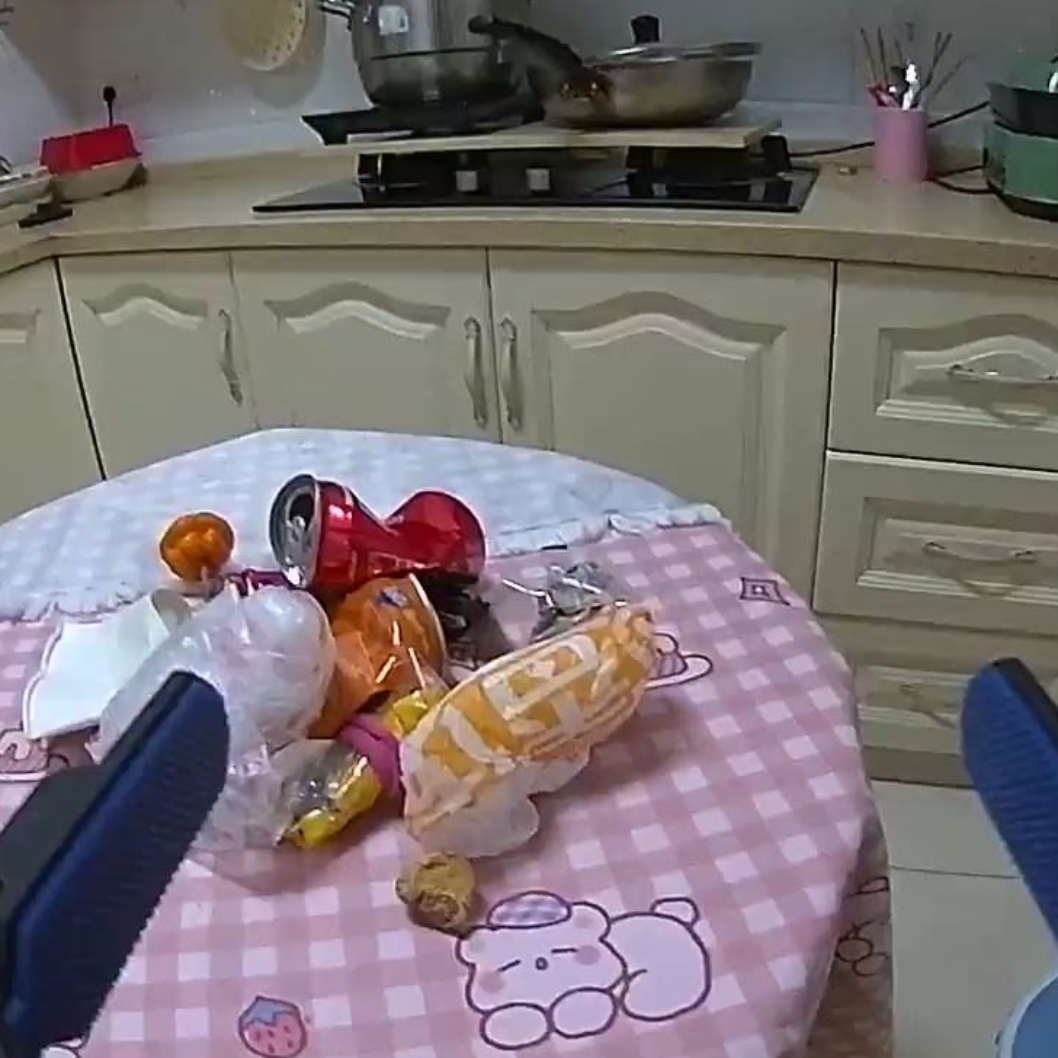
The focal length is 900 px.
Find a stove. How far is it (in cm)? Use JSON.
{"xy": [542, 179], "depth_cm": 109.7}
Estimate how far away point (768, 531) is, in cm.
107.0
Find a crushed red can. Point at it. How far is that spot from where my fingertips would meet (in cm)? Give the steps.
Where the fingertips would meet: pixel (590, 656), depth ~ 13.1 cm
Crushed red can: pixel (375, 535), depth ~ 39.2 cm
Forward = object depth - fingertip depth = 39.2 - 13.1 = 26.1 cm
Right of the fingertips ~ -9.7 cm
Down from the fingertips ~ 1.5 cm
Distance = sqrt(forward**2 + right**2 + down**2) = sqrt(26.1**2 + (-9.7)**2 + 1.5**2) = 27.9 cm
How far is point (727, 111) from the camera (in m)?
1.174
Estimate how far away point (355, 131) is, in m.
1.206
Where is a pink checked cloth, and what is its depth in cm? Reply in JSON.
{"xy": [324, 1051], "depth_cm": 21.6}
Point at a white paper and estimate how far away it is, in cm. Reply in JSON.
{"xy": [99, 666], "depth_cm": 36.7}
